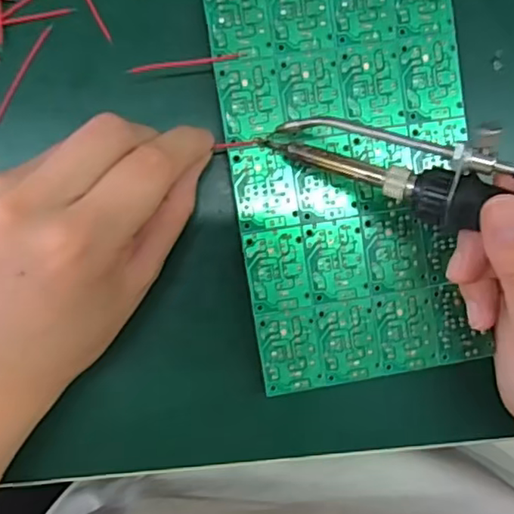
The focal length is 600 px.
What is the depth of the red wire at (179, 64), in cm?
24.4
